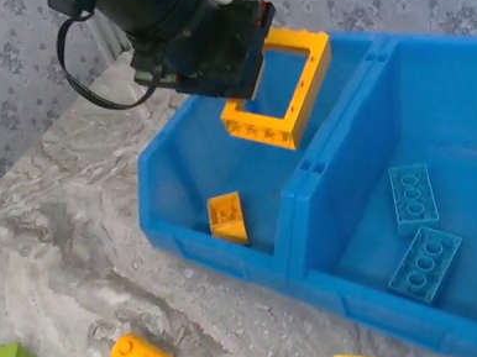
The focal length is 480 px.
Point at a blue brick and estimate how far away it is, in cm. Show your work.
Position in the image: (424, 269)
Edges: (407, 255), (448, 275)
Span in the image = √((448 - 407)² + (275 - 255)²) = 46 px
Real span ≈ 3.4 cm
Distance from the camera = focal length × real span / span in the image = 480 × 3.4 / 46 = 35.5 cm
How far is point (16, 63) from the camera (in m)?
0.73
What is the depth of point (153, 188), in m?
0.44
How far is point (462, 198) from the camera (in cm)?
41.9
